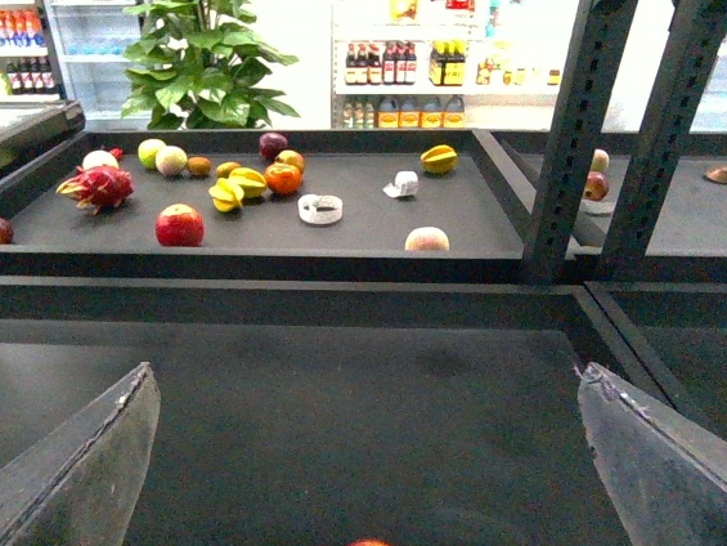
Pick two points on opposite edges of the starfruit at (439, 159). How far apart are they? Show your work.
True span ≈ 8.8 cm
Opposite edges: (423, 168), (454, 152)
Span in pixels = sqrt((454 - 423)^2 + (168 - 152)^2) = 35 px
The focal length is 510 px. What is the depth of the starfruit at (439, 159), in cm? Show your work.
Depth = focal length * true span / span in pixels = 510 * 8.8 / 35 = 128.2 cm
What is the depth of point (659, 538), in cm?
7.9
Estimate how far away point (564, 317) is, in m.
0.773
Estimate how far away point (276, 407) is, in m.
0.680
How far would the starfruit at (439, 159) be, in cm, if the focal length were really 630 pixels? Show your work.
Depth = focal length * true span / span in pixels = 630 * 8.8 / 35 = 158.4 cm
